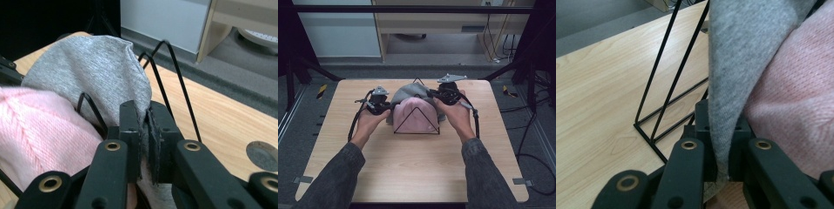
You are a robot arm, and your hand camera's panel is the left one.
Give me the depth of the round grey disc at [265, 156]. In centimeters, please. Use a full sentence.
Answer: In camera coordinates, the round grey disc at [265, 156] has a depth of 29.5 centimeters.
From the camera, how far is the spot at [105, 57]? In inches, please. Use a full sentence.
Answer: The estimated depth of the spot at [105, 57] from the camera is 4.3 inches.
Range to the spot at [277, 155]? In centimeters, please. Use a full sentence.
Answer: The depth of the spot at [277, 155] is 29.5 centimeters.
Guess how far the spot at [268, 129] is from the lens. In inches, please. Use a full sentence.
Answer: The spot at [268, 129] sits 12.8 inches from the camera.
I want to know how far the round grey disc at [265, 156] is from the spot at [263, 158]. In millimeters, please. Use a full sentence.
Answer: Taking depth into account, the round grey disc at [265, 156] and the spot at [263, 158] are 7 millimeters apart.
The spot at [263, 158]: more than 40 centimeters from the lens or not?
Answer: no
